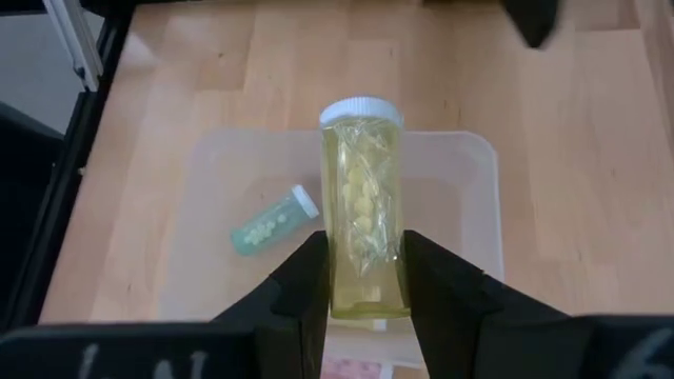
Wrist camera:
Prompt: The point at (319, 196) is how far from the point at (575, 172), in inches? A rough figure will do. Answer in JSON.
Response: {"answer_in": 7}

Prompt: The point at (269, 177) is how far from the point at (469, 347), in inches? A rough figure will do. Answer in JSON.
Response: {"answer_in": 9}

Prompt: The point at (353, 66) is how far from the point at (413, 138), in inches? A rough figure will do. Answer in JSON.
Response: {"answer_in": 3}

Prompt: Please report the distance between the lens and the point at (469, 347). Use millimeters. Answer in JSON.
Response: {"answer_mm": 64}

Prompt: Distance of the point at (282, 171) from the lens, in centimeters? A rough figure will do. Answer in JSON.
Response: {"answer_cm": 28}

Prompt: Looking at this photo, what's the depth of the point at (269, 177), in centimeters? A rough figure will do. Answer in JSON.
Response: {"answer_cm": 28}

